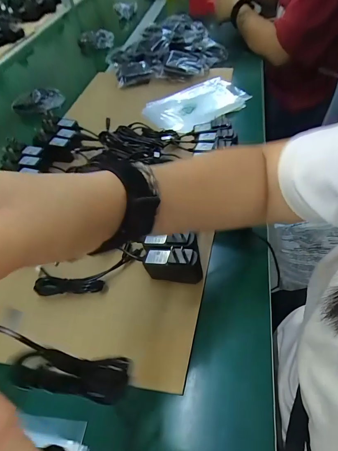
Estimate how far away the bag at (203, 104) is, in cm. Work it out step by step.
Edges: (152, 123), (240, 89)
Actual size ≈ 22.7 cm
Size in pixels = sqrt((240 - 152)^2 + (123 - 89)^2) = 94 px
Focal length ≈ 270 px
Distance = focal length * actual size / size in pixels = 270 * 22.7 / 94 = 65.2 cm
